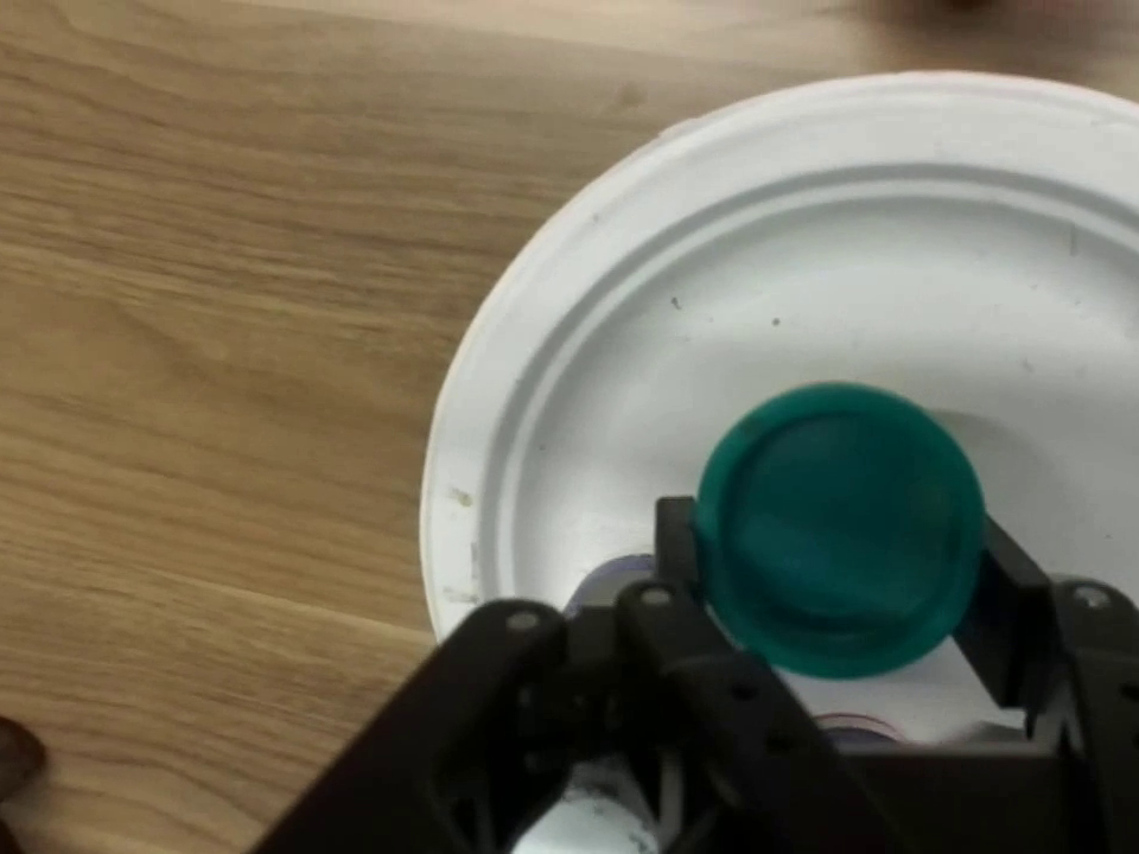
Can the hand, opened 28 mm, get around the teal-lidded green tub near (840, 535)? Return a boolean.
false

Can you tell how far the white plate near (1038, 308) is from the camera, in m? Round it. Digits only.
0.18

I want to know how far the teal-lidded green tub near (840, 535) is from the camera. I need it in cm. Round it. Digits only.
15

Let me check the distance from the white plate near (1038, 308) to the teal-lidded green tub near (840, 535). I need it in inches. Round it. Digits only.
3

